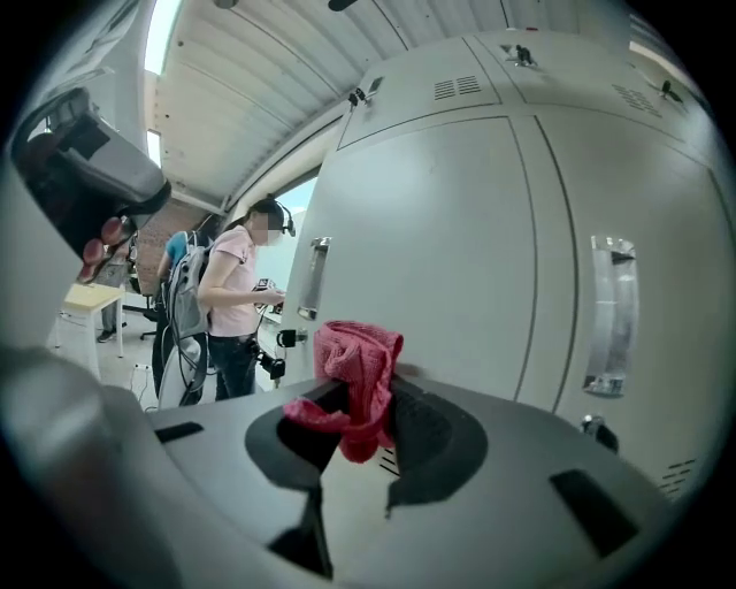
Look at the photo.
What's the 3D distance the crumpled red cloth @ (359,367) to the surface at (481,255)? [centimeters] 11.4 cm or so.
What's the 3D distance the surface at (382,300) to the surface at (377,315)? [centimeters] 1.4 cm or so.
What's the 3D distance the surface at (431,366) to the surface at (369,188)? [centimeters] 19.8 cm or so.
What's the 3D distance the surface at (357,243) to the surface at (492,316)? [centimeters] 14.4 cm or so.
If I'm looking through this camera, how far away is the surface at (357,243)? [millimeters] I'd say 183 mm.
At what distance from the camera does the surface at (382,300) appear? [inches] Estimated at 6.1 in.
